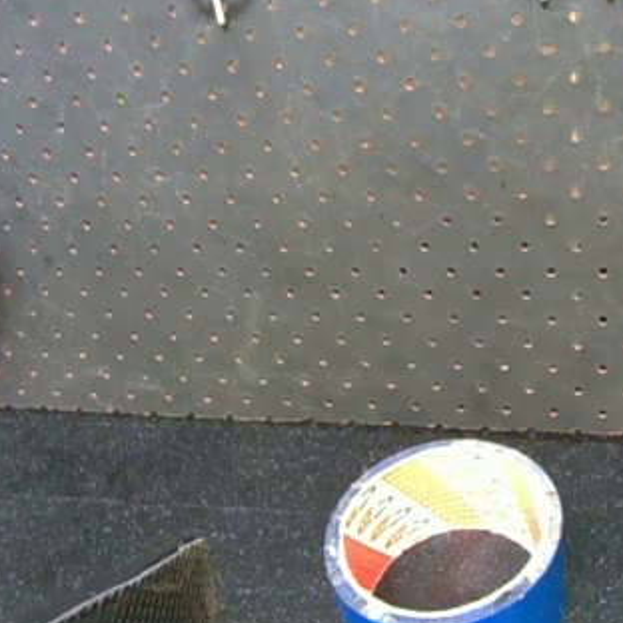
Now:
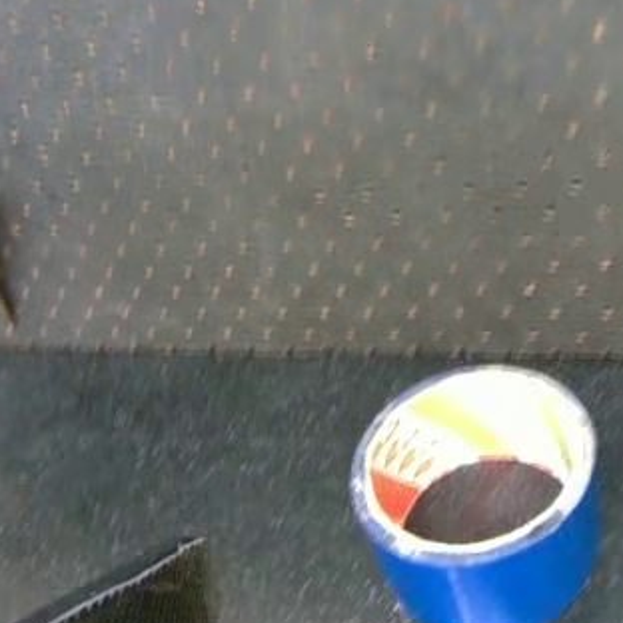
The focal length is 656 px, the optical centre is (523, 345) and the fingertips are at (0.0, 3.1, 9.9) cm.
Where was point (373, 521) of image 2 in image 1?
[345, 585]
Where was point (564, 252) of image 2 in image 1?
[538, 334]
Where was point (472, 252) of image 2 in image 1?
[451, 330]
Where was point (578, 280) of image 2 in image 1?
[550, 360]
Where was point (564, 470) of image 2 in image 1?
[532, 540]
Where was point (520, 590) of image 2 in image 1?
out of view
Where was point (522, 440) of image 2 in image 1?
[492, 511]
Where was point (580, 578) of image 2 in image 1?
out of view
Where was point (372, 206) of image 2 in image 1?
[359, 283]
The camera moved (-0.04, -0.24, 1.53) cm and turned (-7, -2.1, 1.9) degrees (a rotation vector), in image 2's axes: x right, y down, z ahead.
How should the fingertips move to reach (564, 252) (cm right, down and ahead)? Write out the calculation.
Match in image 1: (538, 334)
Lens distortion: small
Corrected for the turn = (538, 334) rotated by (7, 2.1, -1.9) degrees = (561, 252)
Disparity in x = 561 - 564 = -3 px, too small to triangulate
Estimated depth ≈ 31.7 cm
Right of the camera = (x - centre x) × depth / focal length = (564 - 523) × 31.7 / 656 = 2.0 cm
Down from the camera = (y - centre y) × depth / focal length = (252 - 345) × 31.7 / 656 = -4.5 cm
From the fingertips = (right, down, depth) - fingertips = (2.0, -4.5, 31.7) - (0.0, 3.1, 9.9) = (2.0, -7.6, 21.8) cm
If I closed now, would that point be between the fingertips? no
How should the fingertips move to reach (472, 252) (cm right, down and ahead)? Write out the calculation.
Match in image 1: (451, 330)
Lens distortion: small
Corrected for the turn = (451, 330) rotated by (7, 2.1, -1.9) degrees = (473, 251)
Disparity in x = 473 - 472 = 1 px, too small to triangulate
Estimated depth ≈ 32.6 cm
Right of the camera = (x - centre x) × depth / focal length = (472 - 523) × 32.6 / 656 = -2.5 cm
Down from the camera = (y - centre y) × depth / focal length = (252 - 345) × 32.6 / 656 = -4.6 cm
From the fingertips = (right, down, depth) - fingertips = (-2.5, -4.6, 32.6) - (0.0, 3.1, 9.9) = (-2.5, -7.7, 22.7) cm
If I closed now, would that point be between the fingertips? no
